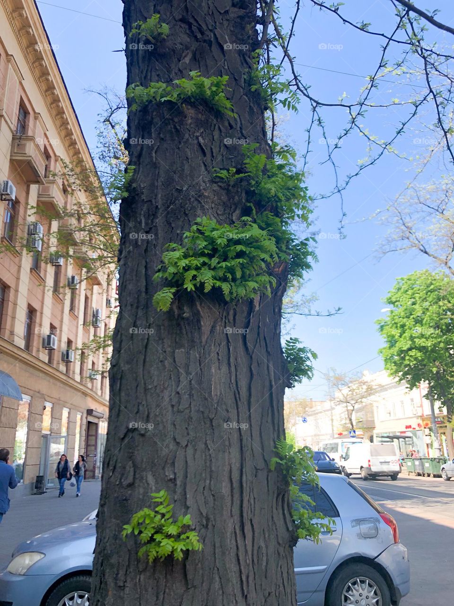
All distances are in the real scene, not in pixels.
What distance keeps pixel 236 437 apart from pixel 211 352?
1.23ft

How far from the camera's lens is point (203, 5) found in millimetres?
2934

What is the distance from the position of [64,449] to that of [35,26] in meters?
18.4

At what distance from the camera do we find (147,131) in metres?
2.70

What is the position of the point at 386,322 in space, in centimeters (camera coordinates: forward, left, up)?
(3838, -1198, -148)

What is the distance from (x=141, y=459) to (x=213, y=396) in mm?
384

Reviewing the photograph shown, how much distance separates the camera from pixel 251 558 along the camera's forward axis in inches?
80.0

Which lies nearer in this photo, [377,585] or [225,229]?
[225,229]

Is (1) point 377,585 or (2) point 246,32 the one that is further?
(1) point 377,585

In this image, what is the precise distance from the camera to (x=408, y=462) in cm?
3534

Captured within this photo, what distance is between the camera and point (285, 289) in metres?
2.80

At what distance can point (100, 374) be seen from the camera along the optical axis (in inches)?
577

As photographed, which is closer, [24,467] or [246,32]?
[246,32]

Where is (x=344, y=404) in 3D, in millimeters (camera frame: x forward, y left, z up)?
(60250, -13949, -11992)

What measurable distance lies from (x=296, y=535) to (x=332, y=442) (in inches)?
1521

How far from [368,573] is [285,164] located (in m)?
4.52

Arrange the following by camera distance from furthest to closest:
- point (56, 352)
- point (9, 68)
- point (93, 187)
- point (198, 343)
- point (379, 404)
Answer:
point (379, 404), point (56, 352), point (9, 68), point (93, 187), point (198, 343)

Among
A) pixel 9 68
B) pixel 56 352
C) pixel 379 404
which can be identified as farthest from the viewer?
pixel 379 404

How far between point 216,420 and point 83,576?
3610 mm

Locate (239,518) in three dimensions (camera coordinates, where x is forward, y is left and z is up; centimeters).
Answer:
(205, -5, -87)

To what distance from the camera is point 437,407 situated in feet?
149

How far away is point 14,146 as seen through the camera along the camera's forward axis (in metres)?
18.2

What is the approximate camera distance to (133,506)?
1995 mm
